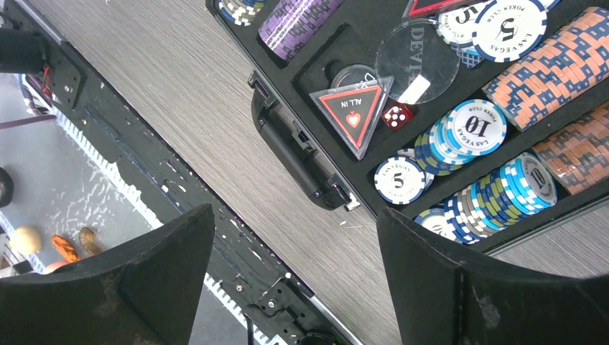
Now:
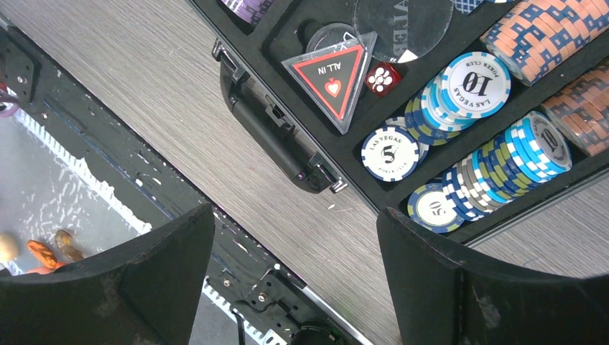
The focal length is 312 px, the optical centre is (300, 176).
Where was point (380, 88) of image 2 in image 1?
[394, 124]
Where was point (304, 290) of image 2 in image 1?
[311, 298]
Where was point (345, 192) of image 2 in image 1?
[357, 211]
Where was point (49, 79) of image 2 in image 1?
[92, 90]
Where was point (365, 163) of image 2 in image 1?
[377, 186]
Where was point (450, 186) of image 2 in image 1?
[451, 212]
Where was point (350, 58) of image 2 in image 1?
[370, 96]
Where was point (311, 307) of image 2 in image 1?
[317, 315]
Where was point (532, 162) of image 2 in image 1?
[522, 196]
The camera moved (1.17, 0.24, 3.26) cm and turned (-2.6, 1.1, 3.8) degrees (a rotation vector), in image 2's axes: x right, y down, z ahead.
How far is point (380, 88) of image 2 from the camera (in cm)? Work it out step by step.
Same point in image 1: (394, 124)
Lens distortion: small
Without the rotation = (394, 124) rotated by (2.6, -1.1, -3.8) degrees = (384, 104)
Parallax in y = 104 - 88 = 16 px
Pixels from centre = 104 - 176 = -72 px
Depth = (focal length × move down - pixels from centre × move ahead) / parallax = (312 × 0.24 - (-72) × 3.26) / 16 = (74.88 - (-234.72)) / 16 = 309.6 / 16 = 19.4 cm
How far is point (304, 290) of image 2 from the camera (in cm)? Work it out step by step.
Same point in image 1: (311, 298)
Lens distortion: small
Without the rotation = (311, 298) rotated by (2.6, -1.1, -3.8) degrees = (312, 281)
Parallax in y = 281 - 290 = -9 px, too small to triangulate
Depth by eye ≈ 35.3 cm
